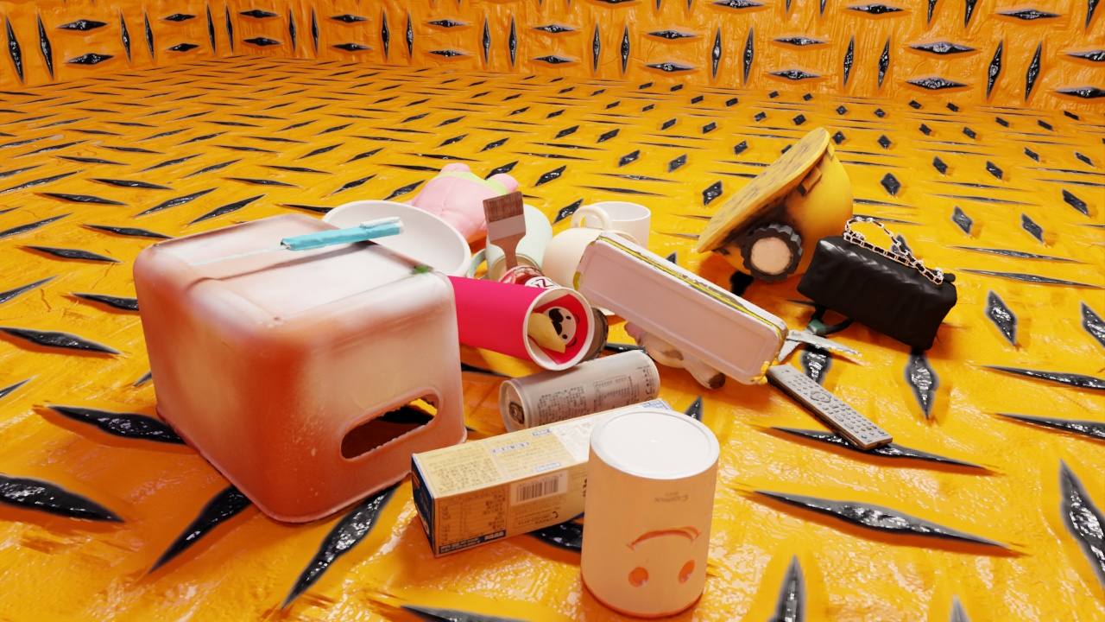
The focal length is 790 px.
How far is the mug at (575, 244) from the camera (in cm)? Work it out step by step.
Edges: (542, 271), (650, 209)
Actual size ≈ 14.2 cm
Apparent size = √((650 − 542)² + (271 − 209)²) = 125 px
Depth = focal length × actual size ÷ apparent size = 790 × 14.2 ÷ 125 = 89.7 cm
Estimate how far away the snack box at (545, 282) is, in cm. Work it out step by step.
Edges: (509, 268), (598, 356)
Actual size ≈ 12.9 cm
Apparent size = √((598 − 509)² + (356 − 268)²) = 125 px
Depth = focal length × actual size ÷ apparent size = 790 × 12.9 ÷ 125 = 81.5 cm
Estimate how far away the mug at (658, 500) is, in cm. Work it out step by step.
Edges: (656, 409), (640, 617)
Actual size ≈ 13.3 cm
Apparent size = √((656 − 640)² + (617 − 409)²) = 209 px
Depth = focal length × actual size ÷ apparent size = 790 × 13.3 ÷ 209 = 50.3 cm
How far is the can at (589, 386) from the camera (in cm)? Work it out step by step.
Edges: (498, 406), (657, 370)
Actual size ≈ 14.1 cm
Apparent size = √((657 − 498)² + (406 − 370)²) = 163 px
Depth = focal length × actual size ÷ apparent size = 790 × 14.1 ÷ 163 = 68.3 cm
